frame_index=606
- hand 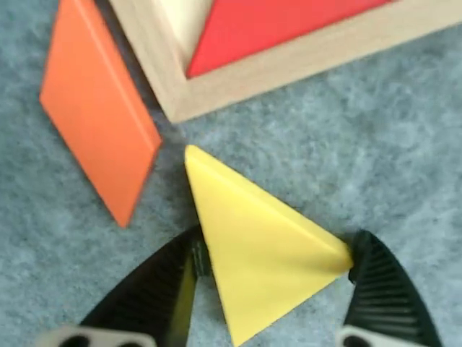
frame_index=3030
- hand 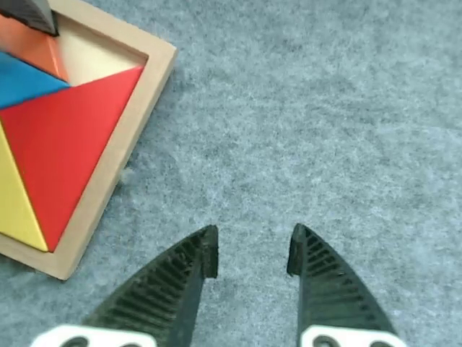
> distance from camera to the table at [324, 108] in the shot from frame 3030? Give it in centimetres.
16.5cm.
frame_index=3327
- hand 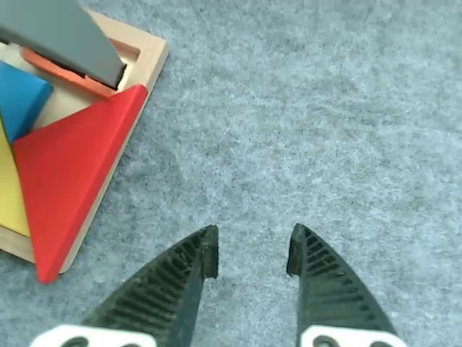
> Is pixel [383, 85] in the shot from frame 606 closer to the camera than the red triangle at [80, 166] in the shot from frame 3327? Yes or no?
Yes.
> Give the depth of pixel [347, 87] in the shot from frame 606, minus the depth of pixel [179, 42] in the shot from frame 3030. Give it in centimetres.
-7.6cm.
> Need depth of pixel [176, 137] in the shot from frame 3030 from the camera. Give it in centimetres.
16.3cm.
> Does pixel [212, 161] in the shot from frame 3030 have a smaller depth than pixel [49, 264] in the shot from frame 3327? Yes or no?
No.
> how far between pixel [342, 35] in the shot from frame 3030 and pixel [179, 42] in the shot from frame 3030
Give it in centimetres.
8.5cm.
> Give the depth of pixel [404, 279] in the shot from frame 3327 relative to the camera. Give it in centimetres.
15.3cm.
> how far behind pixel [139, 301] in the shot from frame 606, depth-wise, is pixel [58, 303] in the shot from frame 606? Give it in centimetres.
6.3cm.
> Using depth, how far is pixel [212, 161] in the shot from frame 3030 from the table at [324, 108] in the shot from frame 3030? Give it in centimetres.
6.3cm.
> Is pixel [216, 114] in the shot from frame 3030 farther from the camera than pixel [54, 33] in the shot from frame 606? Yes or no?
Yes.
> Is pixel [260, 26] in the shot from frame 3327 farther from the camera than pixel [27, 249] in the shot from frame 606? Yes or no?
Yes.
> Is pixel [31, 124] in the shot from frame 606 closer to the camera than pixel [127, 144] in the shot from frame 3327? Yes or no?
Yes.
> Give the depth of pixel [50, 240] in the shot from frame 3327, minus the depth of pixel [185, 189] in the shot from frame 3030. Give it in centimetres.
-2.4cm.
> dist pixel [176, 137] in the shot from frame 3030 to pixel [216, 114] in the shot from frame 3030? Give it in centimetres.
2.3cm.
